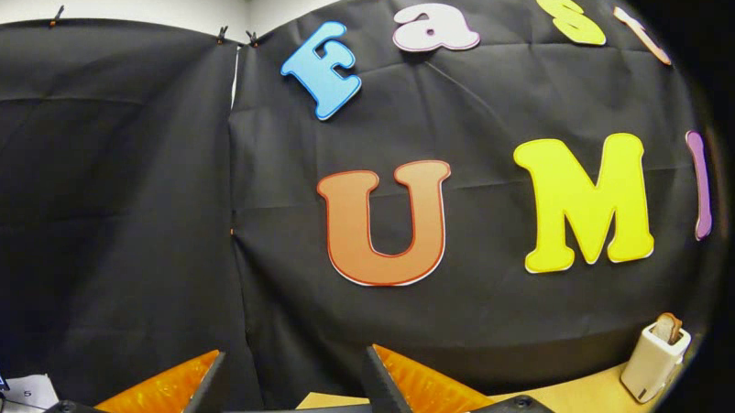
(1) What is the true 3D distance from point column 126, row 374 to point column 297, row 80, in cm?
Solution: 106.9 cm
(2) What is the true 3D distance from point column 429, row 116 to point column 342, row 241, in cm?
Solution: 37.9 cm
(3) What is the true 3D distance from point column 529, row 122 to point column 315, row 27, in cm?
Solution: 70.5 cm
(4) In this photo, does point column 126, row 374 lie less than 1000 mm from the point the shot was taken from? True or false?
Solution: true
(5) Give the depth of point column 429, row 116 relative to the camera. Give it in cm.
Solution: Depth: 62.4 cm.
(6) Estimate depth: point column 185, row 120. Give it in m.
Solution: 0.697 m or so.
